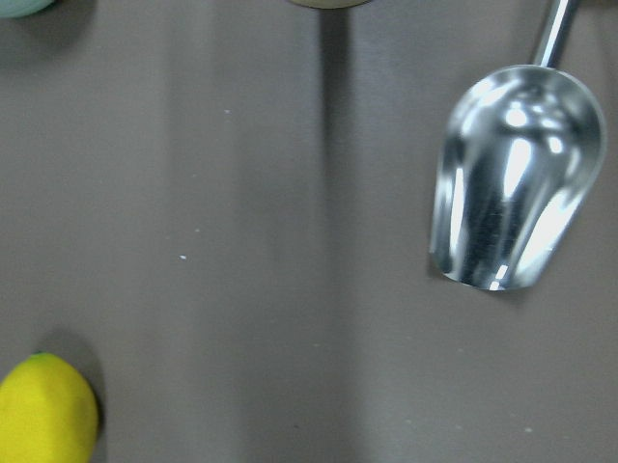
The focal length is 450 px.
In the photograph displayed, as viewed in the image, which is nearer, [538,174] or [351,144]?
[538,174]

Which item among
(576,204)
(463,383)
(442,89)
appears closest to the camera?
(576,204)

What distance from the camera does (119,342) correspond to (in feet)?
1.133

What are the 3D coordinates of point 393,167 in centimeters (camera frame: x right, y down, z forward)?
(6.2, -4.7, 33.4)

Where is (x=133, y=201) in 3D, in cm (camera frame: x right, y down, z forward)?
(-14.0, -2.3, 35.4)

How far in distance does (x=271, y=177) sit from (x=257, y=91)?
0.071m

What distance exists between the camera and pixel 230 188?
1.135 feet

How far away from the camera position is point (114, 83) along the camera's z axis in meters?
0.364

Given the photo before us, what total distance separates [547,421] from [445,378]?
0.074 meters

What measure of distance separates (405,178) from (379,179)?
1.8cm

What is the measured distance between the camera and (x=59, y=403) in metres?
0.302

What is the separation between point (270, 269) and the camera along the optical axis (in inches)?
13.26

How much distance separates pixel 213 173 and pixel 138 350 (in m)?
0.149

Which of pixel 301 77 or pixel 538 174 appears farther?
pixel 301 77

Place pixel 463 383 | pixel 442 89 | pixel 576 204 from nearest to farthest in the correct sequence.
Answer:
pixel 576 204
pixel 463 383
pixel 442 89

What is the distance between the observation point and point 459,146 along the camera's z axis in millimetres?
297

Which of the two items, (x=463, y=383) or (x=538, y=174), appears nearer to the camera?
(x=538, y=174)

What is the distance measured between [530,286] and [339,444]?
0.579ft

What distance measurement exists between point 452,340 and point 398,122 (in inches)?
6.52

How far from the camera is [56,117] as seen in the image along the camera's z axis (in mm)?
367

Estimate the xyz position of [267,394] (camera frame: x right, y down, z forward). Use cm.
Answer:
(-3.1, 12.1, 32.9)

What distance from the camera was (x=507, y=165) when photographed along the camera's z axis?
0.298 metres

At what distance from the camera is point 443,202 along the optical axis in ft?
0.990
